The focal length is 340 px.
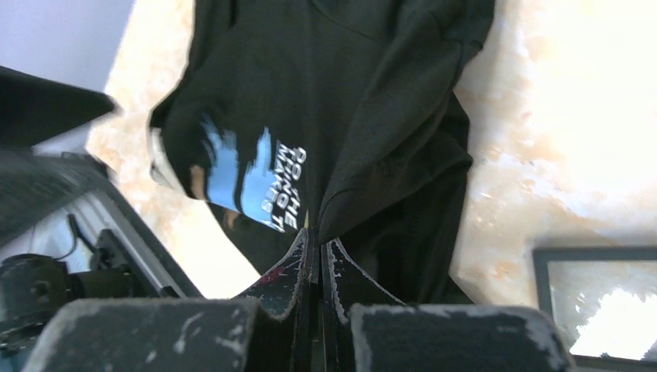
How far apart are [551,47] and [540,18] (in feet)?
0.072

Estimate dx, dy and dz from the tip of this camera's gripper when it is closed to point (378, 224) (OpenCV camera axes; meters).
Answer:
(0.038, 0.004, 0.079)

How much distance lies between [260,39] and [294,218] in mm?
170

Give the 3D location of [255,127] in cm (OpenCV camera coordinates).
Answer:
(-6.7, -5.6, 30.6)

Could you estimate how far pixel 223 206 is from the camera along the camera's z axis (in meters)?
0.329

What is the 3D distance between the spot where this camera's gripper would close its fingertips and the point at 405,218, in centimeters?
10.0

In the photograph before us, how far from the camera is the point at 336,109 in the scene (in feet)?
0.808

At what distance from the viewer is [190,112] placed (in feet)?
1.106

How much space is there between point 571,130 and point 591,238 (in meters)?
0.066

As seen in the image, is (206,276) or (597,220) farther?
(206,276)

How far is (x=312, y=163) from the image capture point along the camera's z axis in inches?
9.60

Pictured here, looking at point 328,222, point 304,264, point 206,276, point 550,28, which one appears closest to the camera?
point 304,264

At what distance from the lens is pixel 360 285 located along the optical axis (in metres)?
0.084

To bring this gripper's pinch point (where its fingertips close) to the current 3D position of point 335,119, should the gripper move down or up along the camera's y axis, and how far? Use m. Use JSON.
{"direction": "up", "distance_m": 0.070}

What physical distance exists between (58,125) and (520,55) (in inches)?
11.80

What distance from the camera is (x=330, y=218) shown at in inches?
5.32

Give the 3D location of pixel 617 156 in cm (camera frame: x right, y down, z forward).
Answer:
(16.9, -1.8, 19.3)

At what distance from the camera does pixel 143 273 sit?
0.427 meters

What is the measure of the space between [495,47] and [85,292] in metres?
0.468

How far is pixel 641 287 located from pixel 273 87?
0.287 m

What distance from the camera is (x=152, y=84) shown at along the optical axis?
45.0 cm

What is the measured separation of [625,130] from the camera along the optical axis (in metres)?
0.192

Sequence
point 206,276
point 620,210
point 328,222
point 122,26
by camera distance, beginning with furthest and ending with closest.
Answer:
point 122,26
point 206,276
point 620,210
point 328,222

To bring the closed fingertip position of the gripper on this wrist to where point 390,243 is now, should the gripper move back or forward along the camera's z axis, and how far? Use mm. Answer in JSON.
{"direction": "forward", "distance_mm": 83}

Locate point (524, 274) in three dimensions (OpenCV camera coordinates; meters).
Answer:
(0.126, 0.056, 0.214)

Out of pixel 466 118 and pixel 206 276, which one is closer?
pixel 466 118

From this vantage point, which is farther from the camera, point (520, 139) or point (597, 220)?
point (520, 139)
